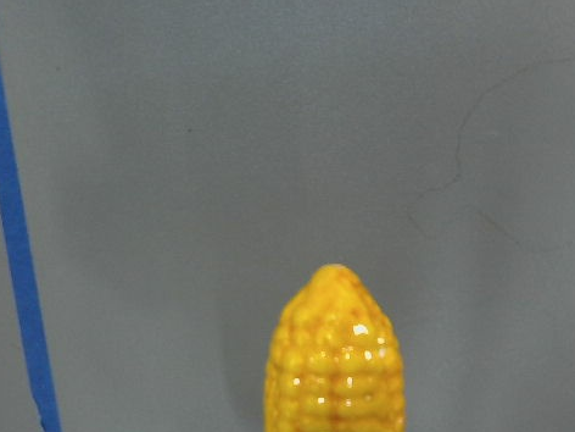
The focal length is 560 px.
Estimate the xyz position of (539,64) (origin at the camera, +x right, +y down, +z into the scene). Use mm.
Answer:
(92, -56, 207)

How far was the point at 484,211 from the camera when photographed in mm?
214

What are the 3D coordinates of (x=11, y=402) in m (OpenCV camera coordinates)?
(-0.114, 0.077, 0.232)

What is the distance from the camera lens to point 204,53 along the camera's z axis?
21.0 cm

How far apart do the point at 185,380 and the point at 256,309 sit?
0.04 m

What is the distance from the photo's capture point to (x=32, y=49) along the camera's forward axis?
212 millimetres

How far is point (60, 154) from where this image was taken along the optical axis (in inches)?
8.53

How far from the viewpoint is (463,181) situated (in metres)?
0.21

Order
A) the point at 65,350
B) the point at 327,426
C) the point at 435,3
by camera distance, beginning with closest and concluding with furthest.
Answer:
the point at 327,426
the point at 435,3
the point at 65,350

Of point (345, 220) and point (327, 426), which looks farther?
point (345, 220)

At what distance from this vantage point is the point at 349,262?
8.60 inches

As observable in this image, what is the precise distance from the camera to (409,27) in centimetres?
20.7

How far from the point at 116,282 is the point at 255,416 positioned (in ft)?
0.26

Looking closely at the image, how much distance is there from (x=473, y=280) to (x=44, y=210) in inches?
6.66

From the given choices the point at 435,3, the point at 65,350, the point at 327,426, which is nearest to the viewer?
the point at 327,426

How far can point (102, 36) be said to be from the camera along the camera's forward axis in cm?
21.1

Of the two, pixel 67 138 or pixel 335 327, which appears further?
pixel 67 138

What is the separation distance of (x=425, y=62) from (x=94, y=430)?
7.75 inches

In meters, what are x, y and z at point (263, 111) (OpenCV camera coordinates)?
(-0.009, -0.039, 0.212)

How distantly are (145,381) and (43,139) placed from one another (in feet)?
0.34

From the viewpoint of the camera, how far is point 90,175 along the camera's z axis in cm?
21.7

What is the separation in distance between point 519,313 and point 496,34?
106mm

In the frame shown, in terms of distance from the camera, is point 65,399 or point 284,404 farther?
point 65,399
